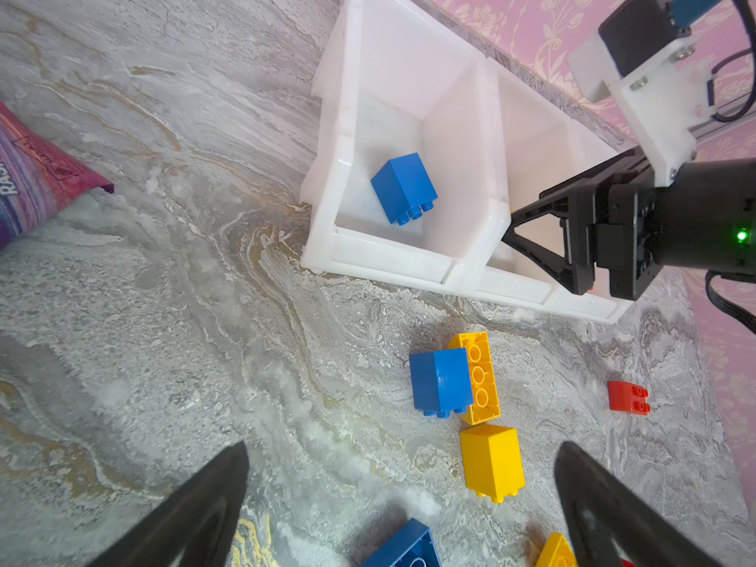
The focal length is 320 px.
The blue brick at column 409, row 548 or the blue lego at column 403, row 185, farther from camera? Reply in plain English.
Given the blue brick at column 409, row 548 and the blue lego at column 403, row 185, the farther one from the lens is the blue lego.
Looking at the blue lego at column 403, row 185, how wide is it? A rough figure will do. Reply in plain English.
The real-world width of the blue lego at column 403, row 185 is close to 4 centimeters.
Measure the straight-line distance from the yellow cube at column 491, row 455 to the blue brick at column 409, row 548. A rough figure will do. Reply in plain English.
The distance separating the yellow cube at column 491, row 455 and the blue brick at column 409, row 548 is roughly 8 centimeters.
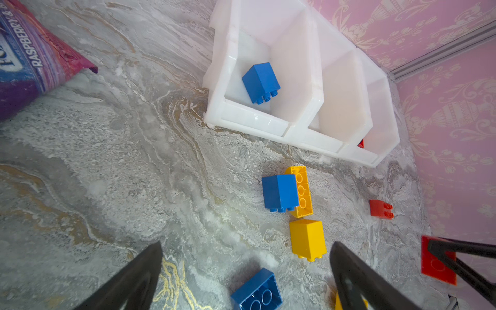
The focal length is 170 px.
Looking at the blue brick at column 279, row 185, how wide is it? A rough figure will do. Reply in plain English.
The real-world width of the blue brick at column 279, row 185 is close to 4 centimeters.
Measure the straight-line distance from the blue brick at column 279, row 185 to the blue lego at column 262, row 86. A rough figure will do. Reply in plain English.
The distance separating the blue brick at column 279, row 185 and the blue lego at column 262, row 86 is roughly 12 centimeters.
